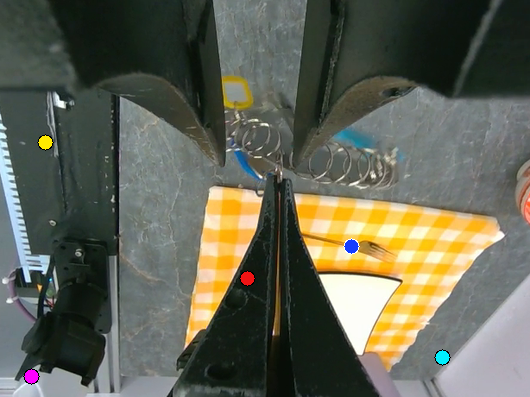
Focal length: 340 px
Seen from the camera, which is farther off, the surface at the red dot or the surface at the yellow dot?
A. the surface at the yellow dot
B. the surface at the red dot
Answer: A
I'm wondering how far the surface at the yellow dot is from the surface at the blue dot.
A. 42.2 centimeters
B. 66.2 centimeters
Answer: A
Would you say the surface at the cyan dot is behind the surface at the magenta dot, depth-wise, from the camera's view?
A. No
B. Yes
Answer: B
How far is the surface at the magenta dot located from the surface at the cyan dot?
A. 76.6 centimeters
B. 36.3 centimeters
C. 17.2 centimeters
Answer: A
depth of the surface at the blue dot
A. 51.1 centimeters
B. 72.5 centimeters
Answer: A
